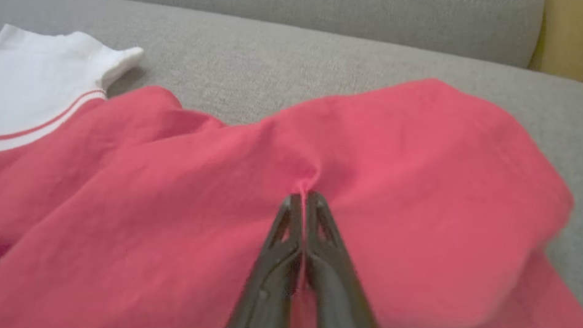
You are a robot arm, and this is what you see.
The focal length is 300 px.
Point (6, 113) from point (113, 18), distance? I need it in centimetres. 10.5 centimetres.
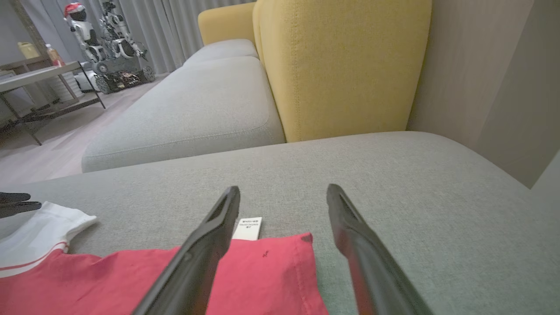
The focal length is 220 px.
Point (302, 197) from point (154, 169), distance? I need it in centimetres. 27.1 centimetres.
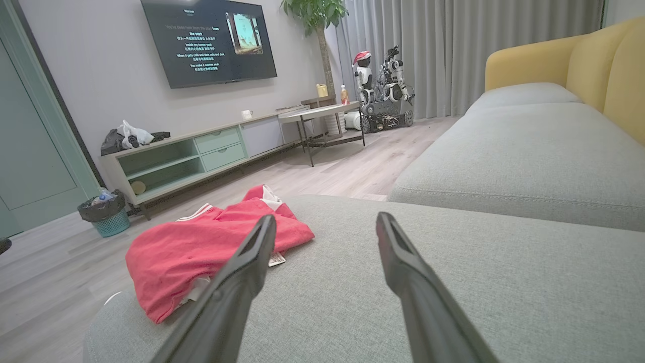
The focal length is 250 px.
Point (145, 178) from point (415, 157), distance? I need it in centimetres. 214.6 centimetres.
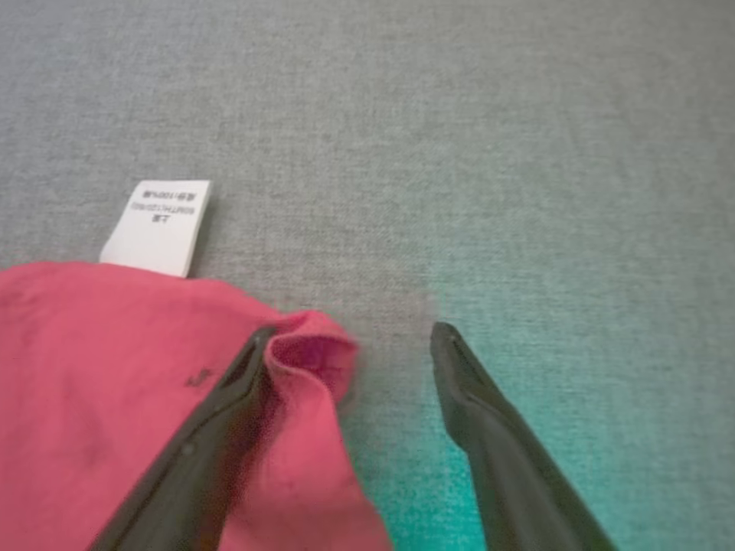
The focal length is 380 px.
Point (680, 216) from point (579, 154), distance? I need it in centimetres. 3.6 centimetres.
